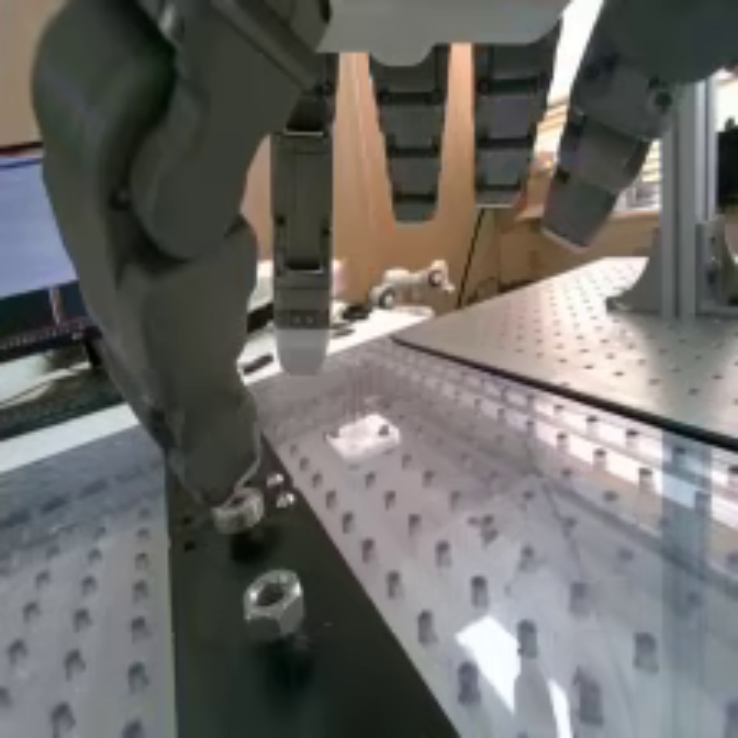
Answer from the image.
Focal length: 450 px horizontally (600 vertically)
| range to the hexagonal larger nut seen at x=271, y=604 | 15 cm |
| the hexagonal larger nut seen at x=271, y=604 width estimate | 2 cm |
